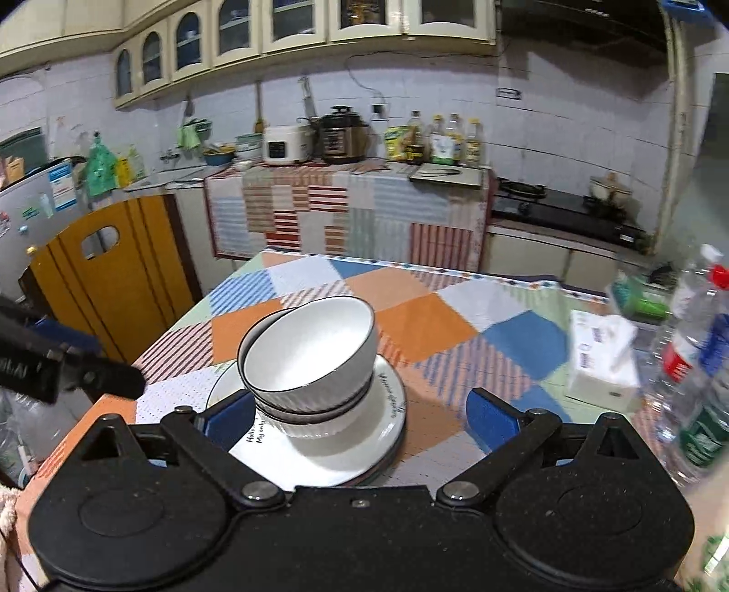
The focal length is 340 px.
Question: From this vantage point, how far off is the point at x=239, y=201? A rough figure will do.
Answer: 165 centimeters

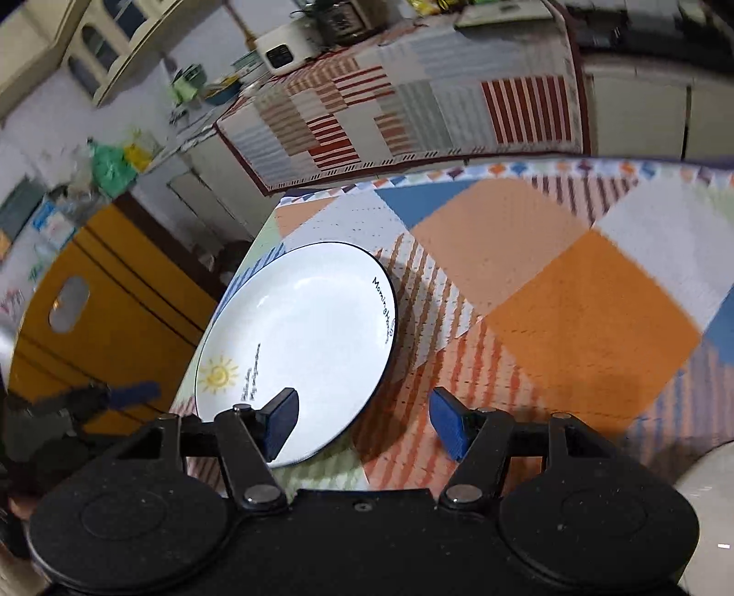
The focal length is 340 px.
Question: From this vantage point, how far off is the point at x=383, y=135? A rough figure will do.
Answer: 108 centimeters

